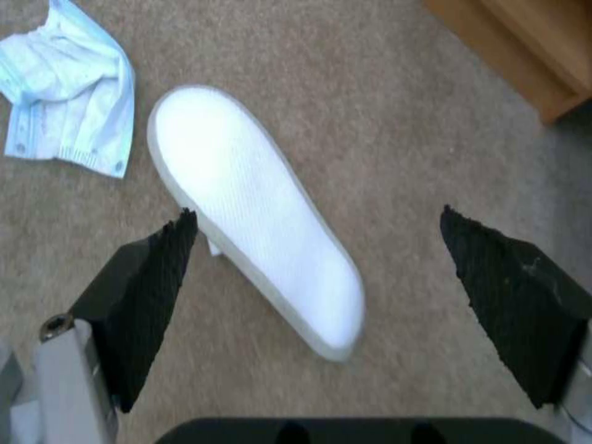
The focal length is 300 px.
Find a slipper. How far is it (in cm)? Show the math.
Pixel: (259, 216)
Opposite edges: (214, 255), (306, 192)
Apparent span = sqrt((306 - 214)^2 + (255 - 192)^2) = 112 px
Actual span: about 10.4 cm
Depth = focal length * actual span / apparent span = 300 * 10.4 / 112 = 27.9 cm
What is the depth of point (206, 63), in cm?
32.8
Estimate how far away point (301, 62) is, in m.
0.372
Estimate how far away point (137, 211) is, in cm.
27.4
